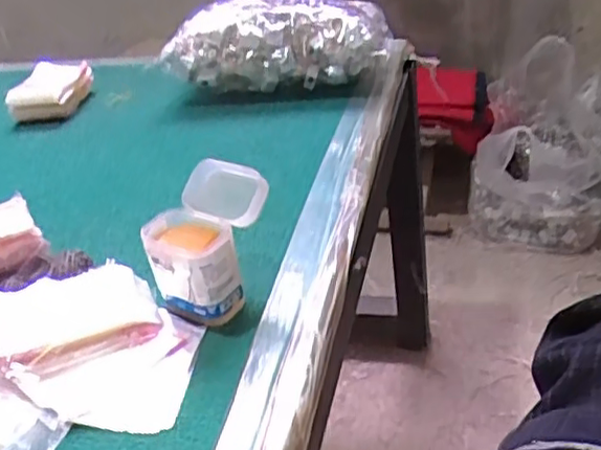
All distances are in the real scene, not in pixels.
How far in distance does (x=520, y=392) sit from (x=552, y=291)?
31.4cm

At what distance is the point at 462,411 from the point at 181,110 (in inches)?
26.44

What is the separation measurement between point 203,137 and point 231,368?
1.216 feet

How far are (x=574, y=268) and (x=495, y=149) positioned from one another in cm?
30.5

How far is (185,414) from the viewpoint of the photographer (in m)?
0.437

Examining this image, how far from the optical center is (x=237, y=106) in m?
0.853

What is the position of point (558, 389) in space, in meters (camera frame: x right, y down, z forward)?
(0.113, 0.072, 0.294)

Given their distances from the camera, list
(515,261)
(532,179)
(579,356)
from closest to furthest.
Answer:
(579,356), (532,179), (515,261)

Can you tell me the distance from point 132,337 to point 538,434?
30.7 centimetres

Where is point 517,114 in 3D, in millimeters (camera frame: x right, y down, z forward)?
(506, -257, 1565)

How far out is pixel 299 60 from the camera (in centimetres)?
83.0

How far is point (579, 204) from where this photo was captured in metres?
1.411

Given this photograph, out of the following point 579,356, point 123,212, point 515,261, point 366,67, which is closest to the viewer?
point 579,356

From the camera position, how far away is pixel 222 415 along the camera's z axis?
1.407 feet

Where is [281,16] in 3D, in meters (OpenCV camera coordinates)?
(-0.023, -0.249, 0.809)

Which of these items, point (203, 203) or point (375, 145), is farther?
point (375, 145)

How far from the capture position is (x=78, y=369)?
1.569ft

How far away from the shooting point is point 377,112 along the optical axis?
2.601 ft

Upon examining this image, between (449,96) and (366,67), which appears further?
(449,96)

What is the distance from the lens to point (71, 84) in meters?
0.895

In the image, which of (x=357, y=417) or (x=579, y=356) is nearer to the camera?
(x=579, y=356)

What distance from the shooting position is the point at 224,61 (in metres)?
0.840

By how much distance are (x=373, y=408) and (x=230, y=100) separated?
607 millimetres
